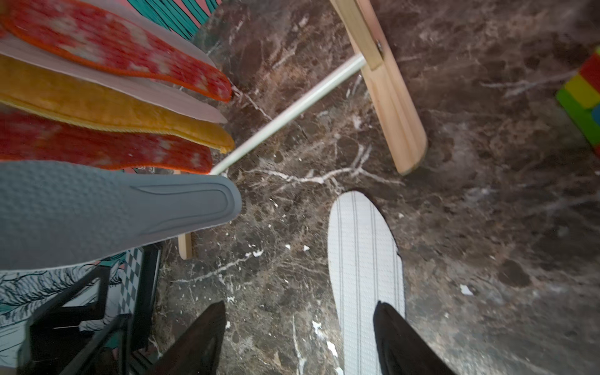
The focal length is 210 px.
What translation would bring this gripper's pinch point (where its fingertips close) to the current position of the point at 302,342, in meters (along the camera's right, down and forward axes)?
(0.005, 0.112, 0.150)

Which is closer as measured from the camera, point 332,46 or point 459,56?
point 459,56

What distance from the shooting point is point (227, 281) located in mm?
341

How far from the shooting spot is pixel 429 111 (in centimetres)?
18.5

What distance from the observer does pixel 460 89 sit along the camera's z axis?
6.79 inches

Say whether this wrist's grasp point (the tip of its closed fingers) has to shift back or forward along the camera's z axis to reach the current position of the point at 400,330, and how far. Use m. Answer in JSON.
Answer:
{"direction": "back", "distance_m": 0.021}

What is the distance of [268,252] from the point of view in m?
0.290

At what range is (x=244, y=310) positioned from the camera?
31.0cm

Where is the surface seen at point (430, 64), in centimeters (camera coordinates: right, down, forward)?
(11.9, -10.7, 18.7)

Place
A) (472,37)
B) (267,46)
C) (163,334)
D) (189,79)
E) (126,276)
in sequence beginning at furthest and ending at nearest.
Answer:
(126,276), (163,334), (267,46), (189,79), (472,37)

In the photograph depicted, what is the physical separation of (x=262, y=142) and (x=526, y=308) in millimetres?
306

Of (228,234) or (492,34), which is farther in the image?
(228,234)

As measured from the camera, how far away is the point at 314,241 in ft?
0.808

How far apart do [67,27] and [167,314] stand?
48.1cm

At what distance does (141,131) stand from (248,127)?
0.149 metres

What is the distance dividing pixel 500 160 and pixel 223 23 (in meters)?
0.485

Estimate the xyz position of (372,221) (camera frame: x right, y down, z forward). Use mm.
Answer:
(74, 26, 205)

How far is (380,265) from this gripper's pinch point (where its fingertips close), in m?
0.130

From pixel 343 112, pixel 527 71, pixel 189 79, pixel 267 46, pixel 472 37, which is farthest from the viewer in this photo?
pixel 267 46

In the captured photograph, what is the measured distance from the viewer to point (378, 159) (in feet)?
0.685

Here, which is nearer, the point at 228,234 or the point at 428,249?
the point at 428,249

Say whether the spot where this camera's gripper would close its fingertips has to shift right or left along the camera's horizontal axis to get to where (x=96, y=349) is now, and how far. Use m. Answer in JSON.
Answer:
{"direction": "left", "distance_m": 0.193}

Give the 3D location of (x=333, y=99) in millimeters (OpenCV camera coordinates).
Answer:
(43, -102, 246)

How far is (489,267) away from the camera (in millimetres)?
154

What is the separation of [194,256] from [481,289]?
1.393 feet

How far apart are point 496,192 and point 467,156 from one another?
0.032m

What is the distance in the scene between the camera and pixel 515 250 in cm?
14.6
